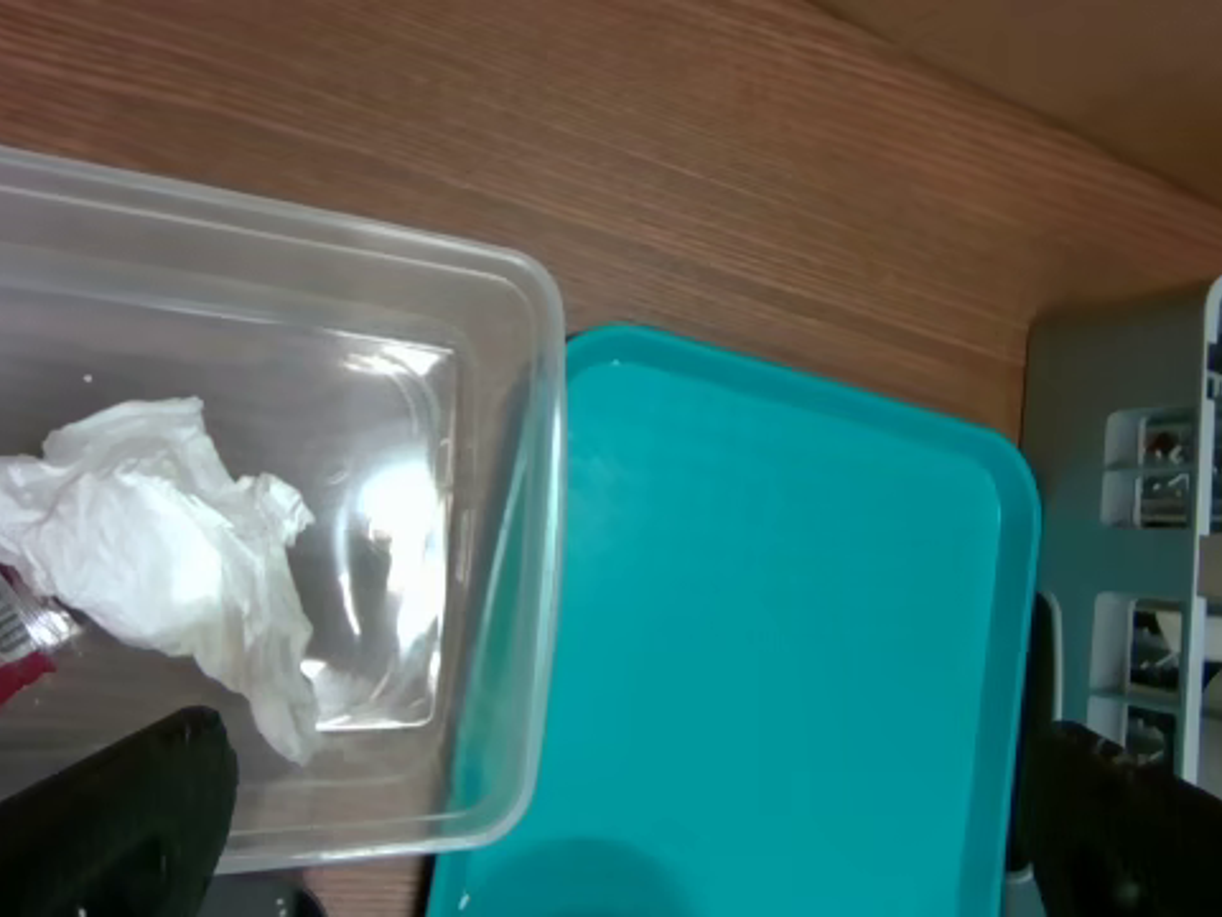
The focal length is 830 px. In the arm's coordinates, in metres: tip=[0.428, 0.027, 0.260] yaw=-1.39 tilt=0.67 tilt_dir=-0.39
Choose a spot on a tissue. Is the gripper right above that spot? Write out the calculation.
Tissue: pixel (123, 520)
Spot straight below the gripper: (371, 597)
Offset right in the picture: about -0.082 m
Offset up in the picture: about 0.028 m
Picture right, in the arm's axes = (cos(yaw), sin(yaw)) = (cos(-1.39), sin(-1.39)) = (0.180, -0.984)
Picture up, in the arm's axes = (-sin(yaw), cos(yaw)) = (0.984, 0.180)
Move = offset right * picture right + offset up * picture up = -0.082 * (0.180, -0.984) + 0.028 * (0.984, 0.180) = (0.013, 0.086) m
New position = tip + move = (0.428, 0.027) + (0.013, 0.086) = (0.441, 0.113) m
Distance to move = sqrt(0.013^2 + 0.086^2) = 0.087 m
Lined up (within 0.02 m)? 0.087 >= 0.02, so no
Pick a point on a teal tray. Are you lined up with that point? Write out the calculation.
Teal tray: pixel (785, 727)
Spot straight below the gripper: (371, 597)
Offset right in the picture: about 0.198 m
Offset up in the picture: about -0.067 m
Picture right, in the arm's axes = (cos(yaw), sin(yaw)) = (cos(-1.39), sin(-1.39)) = (0.180, -0.984)
Picture up, in the arm's axes = (-sin(yaw), cos(yaw)) = (0.984, 0.180)
Move = offset right * picture right + offset up * picture up = 0.198 * (0.180, -0.984) + (-0.067) * (0.984, 0.180) = (-0.030, -0.207) m
New position = tip + move = (0.428, 0.027) + (-0.030, -0.207) = (0.398, -0.180) m
Distance to move = sqrt((-0.030)^2 + (-0.207)^2) = 0.209 m
Lined up (within 0.02 m)? 0.209 >= 0.02, so no
